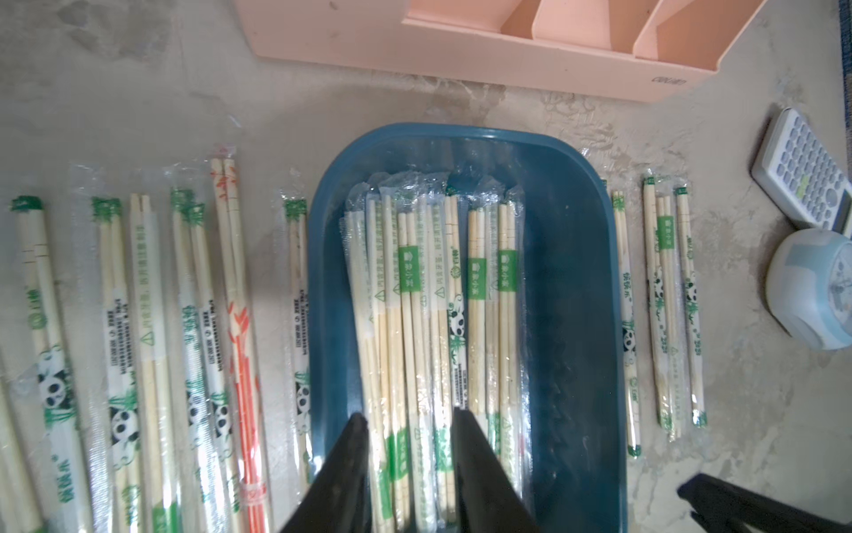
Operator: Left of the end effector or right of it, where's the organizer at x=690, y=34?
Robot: right
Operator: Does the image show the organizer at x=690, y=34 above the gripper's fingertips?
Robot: yes
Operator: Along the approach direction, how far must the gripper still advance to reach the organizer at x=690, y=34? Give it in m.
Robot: 0.218
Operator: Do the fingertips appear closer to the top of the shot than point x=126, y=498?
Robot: yes
